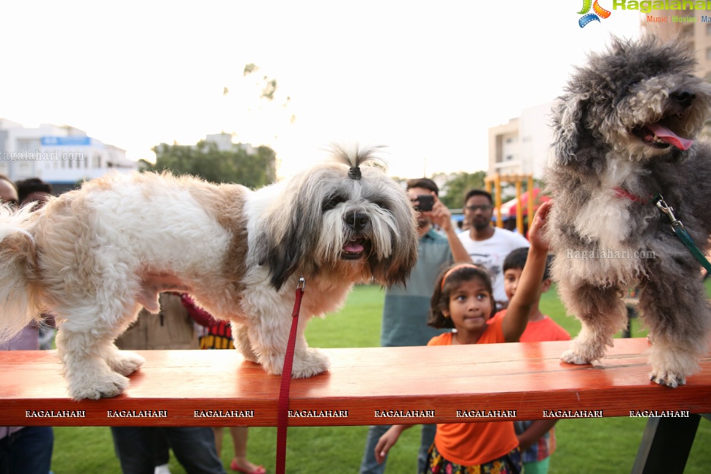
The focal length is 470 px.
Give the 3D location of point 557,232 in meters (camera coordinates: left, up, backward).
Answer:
(-0.91, 0.02, -2.10)

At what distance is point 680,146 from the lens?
5.62 feet

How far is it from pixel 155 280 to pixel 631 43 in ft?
7.54

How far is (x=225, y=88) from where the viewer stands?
21.3 metres

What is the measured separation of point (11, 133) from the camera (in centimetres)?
1011

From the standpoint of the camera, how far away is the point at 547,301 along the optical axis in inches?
502

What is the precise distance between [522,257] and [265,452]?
319 cm

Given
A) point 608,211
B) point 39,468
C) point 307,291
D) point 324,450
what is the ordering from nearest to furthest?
1. point 608,211
2. point 307,291
3. point 39,468
4. point 324,450

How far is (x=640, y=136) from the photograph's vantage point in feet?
5.81

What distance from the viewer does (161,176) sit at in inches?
87.6

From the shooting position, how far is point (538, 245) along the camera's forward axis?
2.56m

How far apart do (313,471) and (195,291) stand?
2.91 metres

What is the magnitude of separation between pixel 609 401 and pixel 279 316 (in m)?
1.42

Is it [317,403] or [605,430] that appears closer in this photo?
[317,403]

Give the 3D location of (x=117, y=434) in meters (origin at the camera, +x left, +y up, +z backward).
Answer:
(1.59, -1.32, -3.10)

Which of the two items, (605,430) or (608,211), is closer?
(608,211)

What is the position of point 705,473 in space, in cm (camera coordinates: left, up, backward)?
(-310, -210, -413)

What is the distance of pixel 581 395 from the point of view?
74.3 inches

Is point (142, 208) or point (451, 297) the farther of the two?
point (451, 297)

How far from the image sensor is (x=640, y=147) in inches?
69.6

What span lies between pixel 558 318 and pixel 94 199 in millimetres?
10367

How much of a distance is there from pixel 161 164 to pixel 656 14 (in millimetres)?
26390

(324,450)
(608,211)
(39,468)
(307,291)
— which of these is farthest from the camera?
(324,450)
